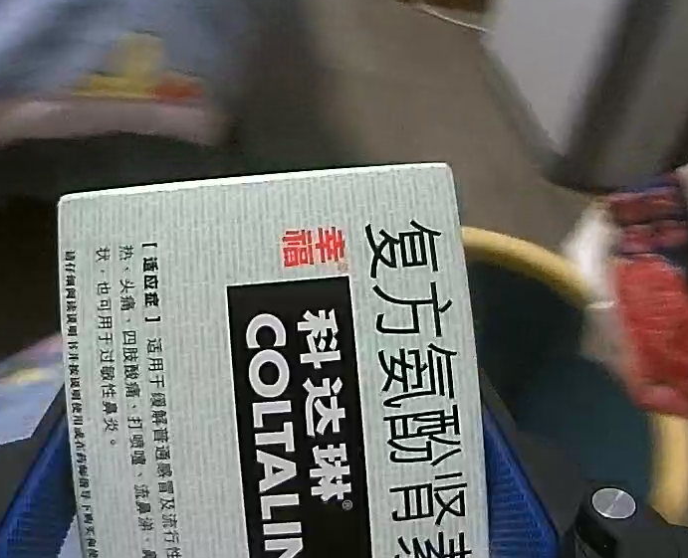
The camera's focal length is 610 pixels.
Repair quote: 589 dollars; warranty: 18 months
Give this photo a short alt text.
Coltalin medicine box held in a gripper

I'd like to know which is nearer the camera: the pale green medicine box located at (279, 468) or the yellow-rimmed bin located at (682, 459). Return JSON.
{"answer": "pale green medicine box"}

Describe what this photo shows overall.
A pale medicine box printed with Chinese text and the brand name COLTALIN is close to the camera, with blue and black gripper parts around it. Behind it is a dark round container with a yellow rim. The background is blurry, with a grey floor, bluish fabric on the left and something red and dark blue on the right.

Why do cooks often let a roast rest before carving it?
Resting helps the meat hold on to its juices when it is cut.

What's the length of the vector from the pale green medicine box located at (279, 468) to the yellow-rimmed bin located at (682, 459) in centimeters? Return JSON.
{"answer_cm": 30.8}

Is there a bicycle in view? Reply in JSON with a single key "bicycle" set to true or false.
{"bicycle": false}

Let me know the depth of the surface at (558, 55). [centimeters] Return JSON.
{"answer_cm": 86.2}

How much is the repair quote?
589 dollars

